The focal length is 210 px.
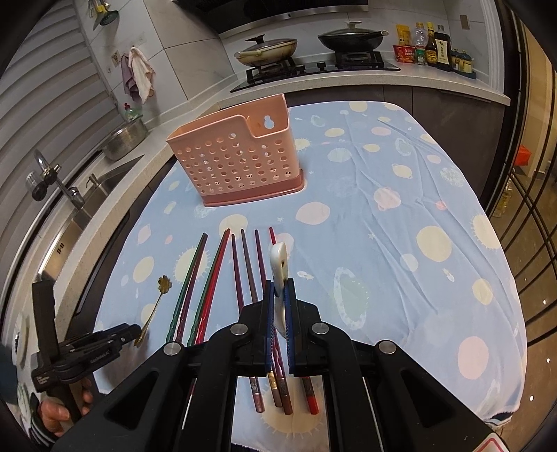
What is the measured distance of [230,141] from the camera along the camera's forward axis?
27.0cm

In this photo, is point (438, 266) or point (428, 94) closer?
point (438, 266)

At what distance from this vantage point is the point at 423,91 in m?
0.541

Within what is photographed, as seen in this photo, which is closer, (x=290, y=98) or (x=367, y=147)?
(x=367, y=147)

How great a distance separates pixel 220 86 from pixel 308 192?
1.075 meters

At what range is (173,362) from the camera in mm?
52

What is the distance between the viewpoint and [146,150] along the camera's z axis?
24.71 inches

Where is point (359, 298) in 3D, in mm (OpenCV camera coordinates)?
(83, 68, 208)

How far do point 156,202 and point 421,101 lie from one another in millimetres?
949

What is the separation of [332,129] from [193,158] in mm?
320

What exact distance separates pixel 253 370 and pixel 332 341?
0.028 m

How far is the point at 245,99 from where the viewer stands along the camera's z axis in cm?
74.7

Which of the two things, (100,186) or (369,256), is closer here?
(369,256)

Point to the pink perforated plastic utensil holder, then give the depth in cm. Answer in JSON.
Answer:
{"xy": [237, 163], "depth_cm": 29.9}

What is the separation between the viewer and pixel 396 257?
224 mm

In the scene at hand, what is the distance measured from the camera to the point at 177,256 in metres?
0.319

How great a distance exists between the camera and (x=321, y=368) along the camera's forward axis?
0.196 ft

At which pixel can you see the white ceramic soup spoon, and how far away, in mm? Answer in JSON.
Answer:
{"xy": [279, 264], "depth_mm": 113}

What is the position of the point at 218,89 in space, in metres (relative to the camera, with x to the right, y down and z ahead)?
(-0.340, -0.797, 0.963)
